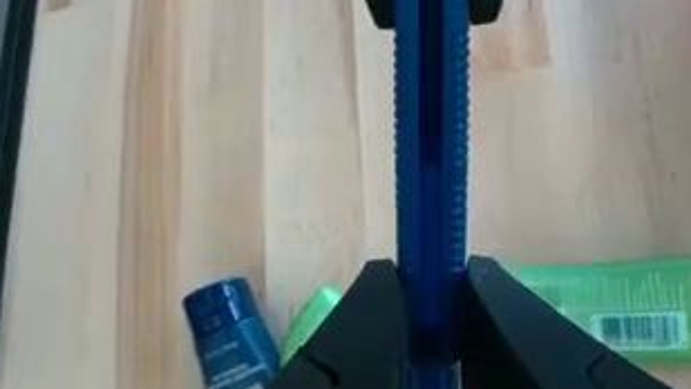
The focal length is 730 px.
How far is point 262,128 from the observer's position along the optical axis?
1.131ft

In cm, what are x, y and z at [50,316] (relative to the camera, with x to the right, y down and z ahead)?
(-13.9, 5.7, 35.1)

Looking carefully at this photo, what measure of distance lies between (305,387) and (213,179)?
0.283 metres

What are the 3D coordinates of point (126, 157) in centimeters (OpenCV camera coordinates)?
(-10.8, -1.8, 36.5)

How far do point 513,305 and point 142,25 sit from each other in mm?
343

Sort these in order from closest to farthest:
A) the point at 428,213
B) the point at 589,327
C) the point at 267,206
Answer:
1. the point at 428,213
2. the point at 589,327
3. the point at 267,206

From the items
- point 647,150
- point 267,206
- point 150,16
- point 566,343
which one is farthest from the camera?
point 150,16

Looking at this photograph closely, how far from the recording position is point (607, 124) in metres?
0.292

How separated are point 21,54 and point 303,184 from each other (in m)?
0.195

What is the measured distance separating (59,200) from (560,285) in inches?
9.80

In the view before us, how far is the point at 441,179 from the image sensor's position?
0.098m

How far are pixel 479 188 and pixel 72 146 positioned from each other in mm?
211

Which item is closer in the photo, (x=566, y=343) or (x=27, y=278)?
(x=566, y=343)

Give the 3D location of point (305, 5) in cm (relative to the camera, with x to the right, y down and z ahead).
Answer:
(-1.9, -9.3, 35.8)

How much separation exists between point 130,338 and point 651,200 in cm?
23.1

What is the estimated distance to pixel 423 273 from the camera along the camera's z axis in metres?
0.101

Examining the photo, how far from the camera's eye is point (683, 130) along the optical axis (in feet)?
0.924

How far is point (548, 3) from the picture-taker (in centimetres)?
31.7

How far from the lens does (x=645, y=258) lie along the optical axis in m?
0.254

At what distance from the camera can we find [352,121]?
0.330m

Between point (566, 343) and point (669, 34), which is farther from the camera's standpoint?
point (669, 34)

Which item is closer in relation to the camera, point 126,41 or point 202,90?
point 202,90

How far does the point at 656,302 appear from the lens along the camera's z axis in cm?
24.1
